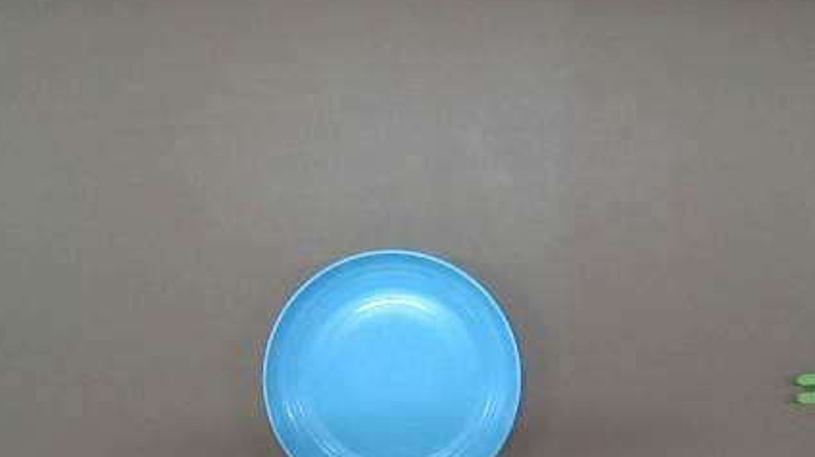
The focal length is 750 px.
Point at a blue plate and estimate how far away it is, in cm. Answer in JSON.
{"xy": [393, 381], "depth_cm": 58.6}
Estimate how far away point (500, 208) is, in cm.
59.5
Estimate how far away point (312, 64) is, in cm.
59.8
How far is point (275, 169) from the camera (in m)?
0.597
